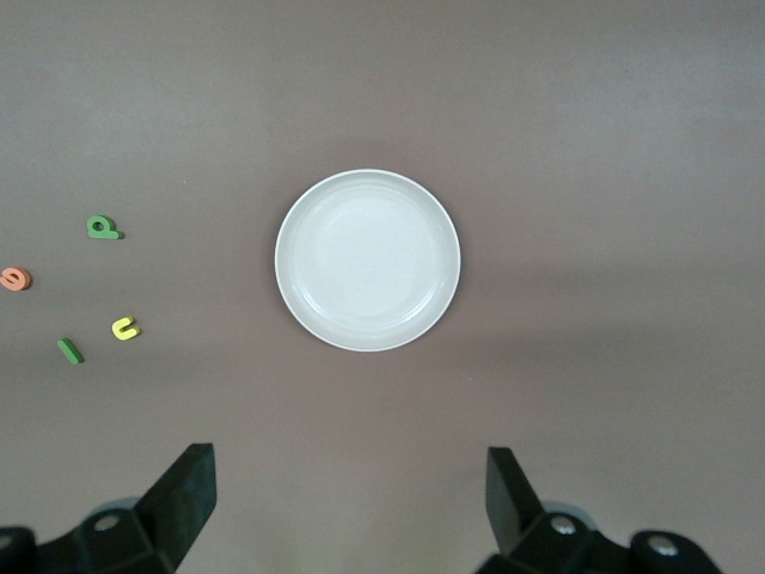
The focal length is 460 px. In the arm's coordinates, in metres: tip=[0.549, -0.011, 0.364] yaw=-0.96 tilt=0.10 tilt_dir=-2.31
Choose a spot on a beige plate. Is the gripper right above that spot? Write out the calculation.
Beige plate: at (368, 261)
Where the gripper would land: (365, 275)
Offset right in the image ≈ 0.004 m
Offset up in the image ≈ 0.016 m
Image right, in the arm's axes = (cos(yaw), sin(yaw)) = (cos(-0.96), sin(-0.96)) = (0.574, -0.819)
Image up, in the arm's axes = (-sin(yaw), cos(yaw)) = (0.819, 0.574)
Move = offset right × image right + offset up × image up = 0.004 × (0.574, -0.819) + 0.016 × (0.819, 0.574) = (0.015, 0.006) m
New position = tip + move = (0.549, -0.011) + (0.015, 0.006) = (0.564, -0.005) m
Distance to move = √(0.015² + 0.006²) = 0.016 m
Lined up (within 0.02 m)? 0.016 < 0.02, so yes
